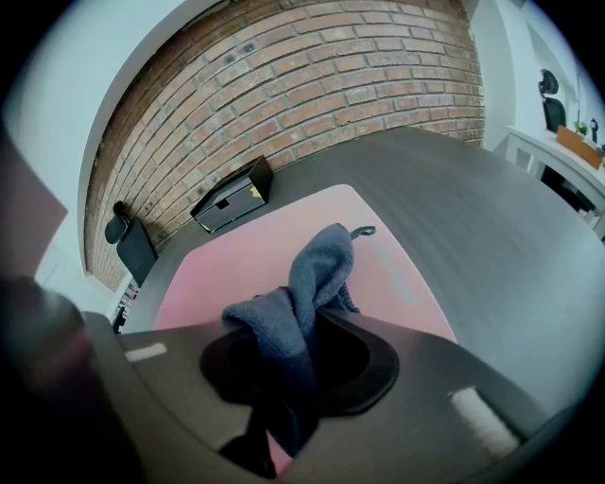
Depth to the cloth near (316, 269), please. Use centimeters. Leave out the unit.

12

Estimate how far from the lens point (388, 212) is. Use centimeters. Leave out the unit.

16

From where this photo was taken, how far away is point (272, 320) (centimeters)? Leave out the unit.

8

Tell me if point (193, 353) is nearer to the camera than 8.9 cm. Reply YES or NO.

YES

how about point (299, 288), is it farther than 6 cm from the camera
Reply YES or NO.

YES

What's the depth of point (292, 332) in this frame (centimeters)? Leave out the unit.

8

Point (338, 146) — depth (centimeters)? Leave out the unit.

44

